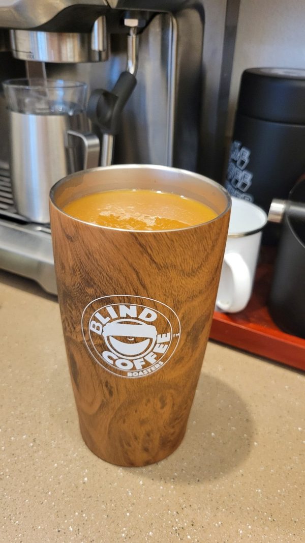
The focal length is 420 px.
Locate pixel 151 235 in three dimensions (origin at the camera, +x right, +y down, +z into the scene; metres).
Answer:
(0.00, -0.02, 0.23)

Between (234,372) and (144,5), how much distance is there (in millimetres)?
382

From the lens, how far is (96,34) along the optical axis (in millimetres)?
434

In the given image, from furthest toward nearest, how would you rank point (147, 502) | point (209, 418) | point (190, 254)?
point (209, 418)
point (147, 502)
point (190, 254)

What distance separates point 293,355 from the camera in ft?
1.45

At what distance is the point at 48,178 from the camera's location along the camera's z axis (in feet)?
1.72

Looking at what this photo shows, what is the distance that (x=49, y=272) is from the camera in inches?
20.3

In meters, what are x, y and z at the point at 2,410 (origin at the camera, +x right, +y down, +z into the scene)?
(-0.14, 0.13, 0.39)

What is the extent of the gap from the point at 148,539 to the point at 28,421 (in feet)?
0.49

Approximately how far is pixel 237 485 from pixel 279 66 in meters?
0.55

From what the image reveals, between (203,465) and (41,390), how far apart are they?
0.17 m

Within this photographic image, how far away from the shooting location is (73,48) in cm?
45

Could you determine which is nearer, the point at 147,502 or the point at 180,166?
the point at 147,502

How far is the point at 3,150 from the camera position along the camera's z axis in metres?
0.70

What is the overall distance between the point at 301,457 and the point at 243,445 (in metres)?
0.05

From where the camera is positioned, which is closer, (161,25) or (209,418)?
(209,418)

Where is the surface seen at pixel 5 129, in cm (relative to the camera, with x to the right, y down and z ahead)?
(-24, -23, 69)

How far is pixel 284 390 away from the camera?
1.39 ft

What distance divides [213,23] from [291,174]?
9.4 inches

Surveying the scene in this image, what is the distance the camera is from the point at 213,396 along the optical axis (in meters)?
0.42

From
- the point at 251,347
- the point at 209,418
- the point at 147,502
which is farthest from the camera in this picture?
the point at 251,347

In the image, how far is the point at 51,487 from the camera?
0.33 m

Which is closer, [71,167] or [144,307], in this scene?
[144,307]
